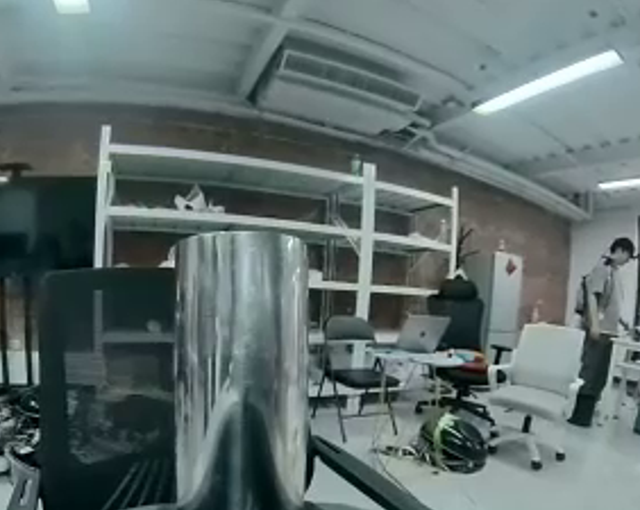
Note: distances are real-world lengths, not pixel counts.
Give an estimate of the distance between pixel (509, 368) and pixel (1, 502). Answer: approx. 3.40 m
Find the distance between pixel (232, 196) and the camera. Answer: approx. 3.27 m
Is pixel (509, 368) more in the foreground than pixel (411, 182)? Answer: yes
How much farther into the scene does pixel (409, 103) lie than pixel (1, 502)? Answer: approx. 2.53 m
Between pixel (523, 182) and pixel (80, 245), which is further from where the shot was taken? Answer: pixel (523, 182)
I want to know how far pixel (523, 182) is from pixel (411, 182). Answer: approx. 1.88 m
